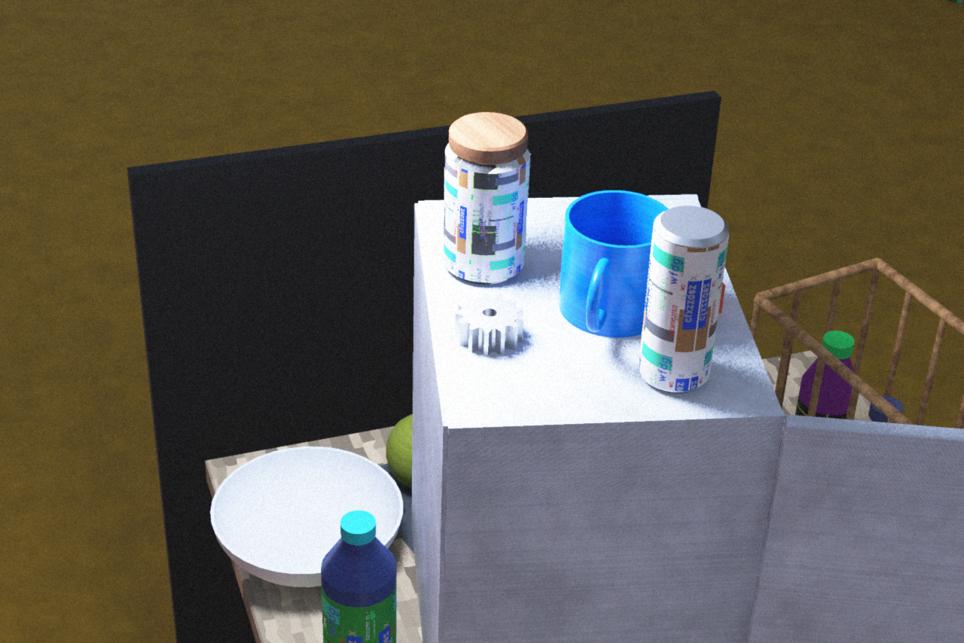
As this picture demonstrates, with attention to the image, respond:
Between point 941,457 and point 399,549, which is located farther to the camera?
point 399,549

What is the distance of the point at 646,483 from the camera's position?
1.229 metres

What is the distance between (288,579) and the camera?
151.9 cm

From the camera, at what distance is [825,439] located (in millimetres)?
1201

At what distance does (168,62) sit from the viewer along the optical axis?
14.580 ft

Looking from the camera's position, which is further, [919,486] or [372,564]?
[372,564]

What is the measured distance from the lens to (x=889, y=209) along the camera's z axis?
3.932 m

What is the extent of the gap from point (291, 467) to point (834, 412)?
0.543 meters

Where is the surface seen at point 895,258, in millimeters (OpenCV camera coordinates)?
(935, -142, 3755)

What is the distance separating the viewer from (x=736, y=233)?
12.545 ft

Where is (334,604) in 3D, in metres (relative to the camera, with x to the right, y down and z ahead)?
(-0.126, 0.241, 1.418)

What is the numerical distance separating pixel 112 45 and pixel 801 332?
10.880ft

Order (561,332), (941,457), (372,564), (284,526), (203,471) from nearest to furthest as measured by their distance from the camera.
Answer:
1. (941,457)
2. (561,332)
3. (372,564)
4. (284,526)
5. (203,471)

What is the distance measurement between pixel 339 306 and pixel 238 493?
1.709 ft

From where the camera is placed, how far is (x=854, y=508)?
4.051ft

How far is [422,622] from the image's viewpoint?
4.976ft

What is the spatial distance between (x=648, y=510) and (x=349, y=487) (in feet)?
1.601
